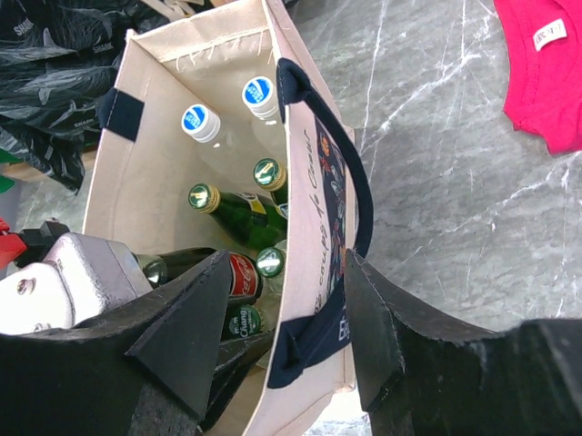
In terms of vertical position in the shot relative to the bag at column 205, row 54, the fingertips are further down.
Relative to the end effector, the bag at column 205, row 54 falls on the left.
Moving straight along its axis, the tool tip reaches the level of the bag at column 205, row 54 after 235 mm.
